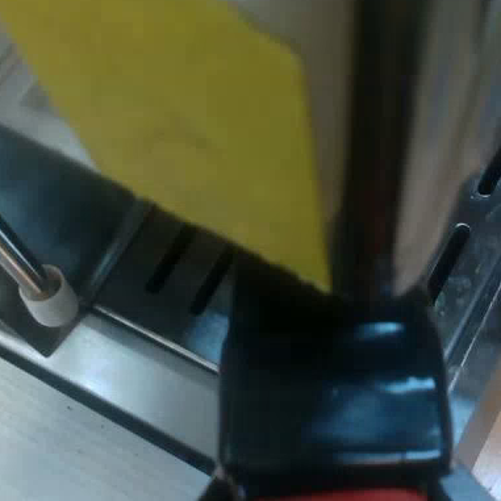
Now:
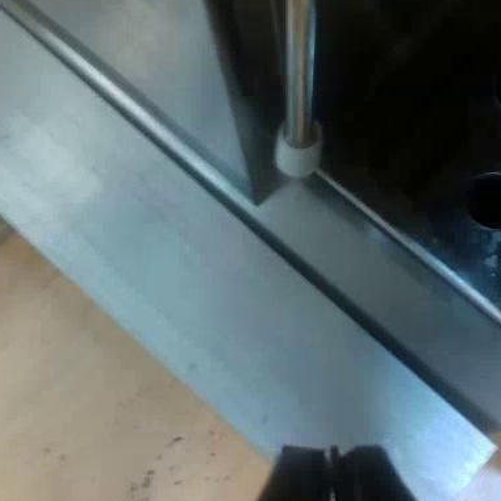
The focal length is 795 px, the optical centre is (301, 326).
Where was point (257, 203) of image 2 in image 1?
[45, 355]
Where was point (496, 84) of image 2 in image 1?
hidden
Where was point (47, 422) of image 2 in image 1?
out of view
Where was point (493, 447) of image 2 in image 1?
out of view
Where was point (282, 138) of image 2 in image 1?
[24, 297]
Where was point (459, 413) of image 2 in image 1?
out of view
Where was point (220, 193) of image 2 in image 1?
[10, 353]
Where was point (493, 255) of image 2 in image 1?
hidden
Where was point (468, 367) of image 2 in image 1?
hidden
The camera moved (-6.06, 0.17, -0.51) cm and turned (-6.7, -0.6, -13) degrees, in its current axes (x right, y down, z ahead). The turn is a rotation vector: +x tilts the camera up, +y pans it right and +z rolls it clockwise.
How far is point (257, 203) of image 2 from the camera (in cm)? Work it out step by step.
Same point in image 1: (45, 355)
Lens distortion: small
With the camera's turn undone = (45, 355) rotated by (6.7, 0.6, 13) degrees = (63, 205)
Shift in x = 63 − 257 = -194 px
Pixels from centre = 63 − 301 = -238 px
Depth = (focal length × move right − pixels from centre × move ahead) / shift = (795 × (-6.06) − (-238) × (-0.51)) / (-194) = (-4817.7 − 121.38) / (-194) = -4939.08 / (-194) = 25.5 cm
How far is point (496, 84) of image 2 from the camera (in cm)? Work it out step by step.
Same point in image 1: hidden, so can't triangulate
Depth ≈ 26.5 cm
